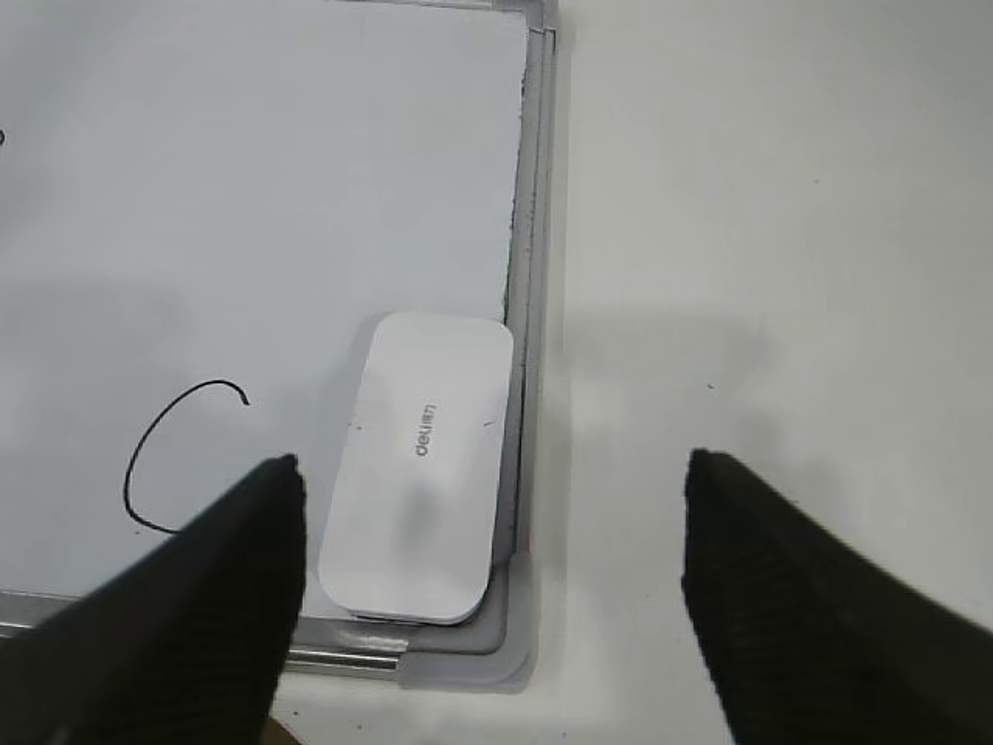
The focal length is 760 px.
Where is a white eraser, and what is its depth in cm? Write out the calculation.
Pixel: (408, 536)
Edges: (342, 458), (499, 476)
Size in the image = √((499 - 342)² + (476 - 458)²) = 158 px
Actual size ≈ 6.0 cm
Depth = focal length · actual size / size in the image = 760 · 6.0 / 158 = 28.9 cm
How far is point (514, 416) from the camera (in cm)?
33.9
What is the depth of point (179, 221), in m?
0.40
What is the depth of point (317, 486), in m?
0.32
